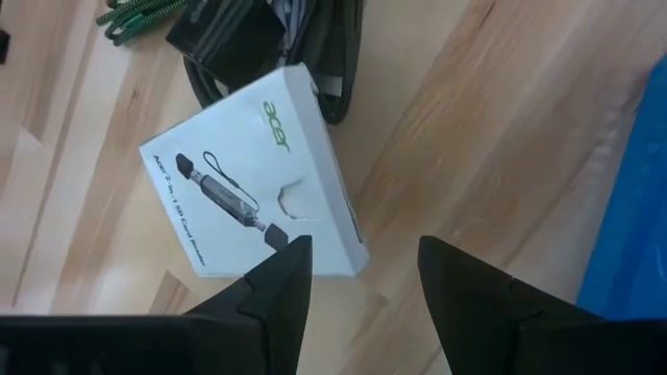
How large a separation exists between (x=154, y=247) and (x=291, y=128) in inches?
6.47

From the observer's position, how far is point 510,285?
70 millimetres

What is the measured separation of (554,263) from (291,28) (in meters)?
0.167

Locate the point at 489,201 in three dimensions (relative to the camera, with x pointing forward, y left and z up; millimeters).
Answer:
(158, -73, -5)

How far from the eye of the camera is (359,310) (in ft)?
0.608

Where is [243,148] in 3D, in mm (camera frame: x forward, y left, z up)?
(142, 38, 18)

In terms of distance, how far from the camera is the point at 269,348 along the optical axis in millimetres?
61

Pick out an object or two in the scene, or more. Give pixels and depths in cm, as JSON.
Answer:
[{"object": "Acer box", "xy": [262, 177], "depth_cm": 14.2}]

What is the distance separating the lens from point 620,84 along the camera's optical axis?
0.137 m

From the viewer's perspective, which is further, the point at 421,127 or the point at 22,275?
the point at 22,275

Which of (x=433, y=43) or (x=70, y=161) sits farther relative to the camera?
(x=70, y=161)

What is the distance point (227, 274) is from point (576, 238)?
6.73 inches

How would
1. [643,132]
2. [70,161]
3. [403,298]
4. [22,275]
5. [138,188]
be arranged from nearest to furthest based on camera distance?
[643,132] → [403,298] → [138,188] → [70,161] → [22,275]

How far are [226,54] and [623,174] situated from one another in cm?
17.3

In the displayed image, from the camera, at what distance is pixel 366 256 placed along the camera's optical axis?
14.0 centimetres

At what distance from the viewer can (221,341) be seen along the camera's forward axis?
4.1cm

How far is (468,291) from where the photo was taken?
75mm

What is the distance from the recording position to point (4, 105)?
0.276 m
